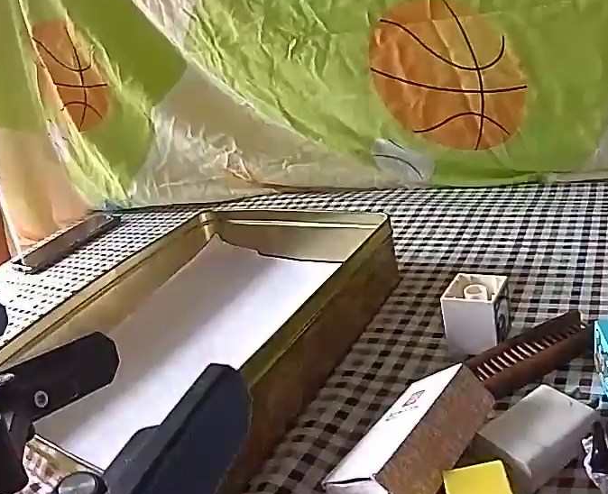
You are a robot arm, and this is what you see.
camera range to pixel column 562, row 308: 33 centimetres
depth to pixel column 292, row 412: 30 centimetres
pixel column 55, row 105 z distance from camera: 73 centimetres
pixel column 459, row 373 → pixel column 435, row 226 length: 28 centimetres
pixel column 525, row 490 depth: 21 centimetres
